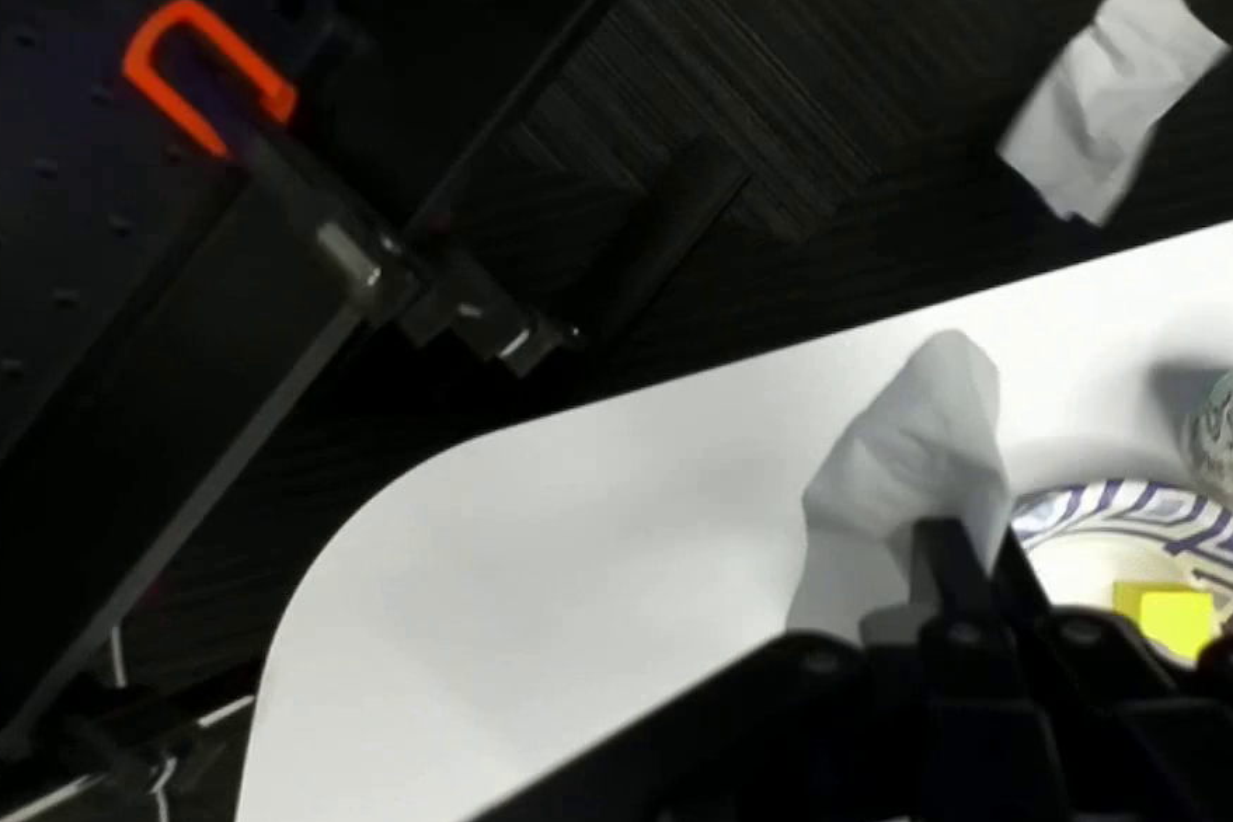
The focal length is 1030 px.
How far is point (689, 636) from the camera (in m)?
0.450
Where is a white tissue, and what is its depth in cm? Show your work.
Pixel: (1148, 51)
Edges: (1060, 55), (1157, 123)
Span in pixels = √((1157 - 1060)² + (123 - 55)²) = 118 px
Actual span ≈ 13.3 cm
Distance from the camera = focal length × actual span / span in pixels = 1030 × 13.3 / 118 = 116.1 cm
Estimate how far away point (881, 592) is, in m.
0.175
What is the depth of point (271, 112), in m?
0.277
